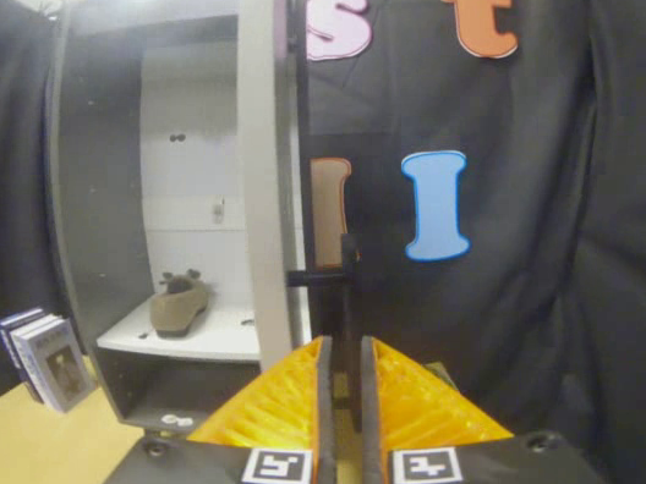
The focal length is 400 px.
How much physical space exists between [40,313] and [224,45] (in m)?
0.841

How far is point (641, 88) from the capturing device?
24.85 inches

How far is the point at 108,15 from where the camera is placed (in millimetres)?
446

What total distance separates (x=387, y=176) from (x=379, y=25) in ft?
1.479

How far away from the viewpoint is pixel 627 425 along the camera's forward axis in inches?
26.38

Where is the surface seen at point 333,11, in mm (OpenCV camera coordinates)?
(17, -666, 859)

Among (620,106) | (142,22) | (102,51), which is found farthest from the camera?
(620,106)

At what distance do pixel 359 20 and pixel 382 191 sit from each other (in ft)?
1.675

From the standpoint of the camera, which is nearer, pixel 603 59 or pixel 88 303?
pixel 88 303

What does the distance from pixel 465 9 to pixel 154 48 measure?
0.770m

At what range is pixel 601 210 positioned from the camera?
82.1cm

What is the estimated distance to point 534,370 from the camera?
103.7 cm

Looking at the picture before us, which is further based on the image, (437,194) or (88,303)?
(437,194)

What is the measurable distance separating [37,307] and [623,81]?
1853 millimetres

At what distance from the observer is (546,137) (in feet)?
2.761

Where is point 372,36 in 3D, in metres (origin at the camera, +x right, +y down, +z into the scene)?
(0.119, -0.586, 0.871)

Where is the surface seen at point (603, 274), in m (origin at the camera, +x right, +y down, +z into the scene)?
(0.686, 0.123, 0.820)

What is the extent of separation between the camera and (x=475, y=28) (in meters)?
0.817

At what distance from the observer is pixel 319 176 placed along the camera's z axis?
0.983m

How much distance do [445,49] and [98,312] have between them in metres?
1.003

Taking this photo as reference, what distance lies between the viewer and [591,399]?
848 mm

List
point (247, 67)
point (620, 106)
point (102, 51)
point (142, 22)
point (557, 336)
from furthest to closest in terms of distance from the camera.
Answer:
point (557, 336) > point (620, 106) > point (102, 51) > point (142, 22) > point (247, 67)

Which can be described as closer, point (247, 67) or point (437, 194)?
point (247, 67)
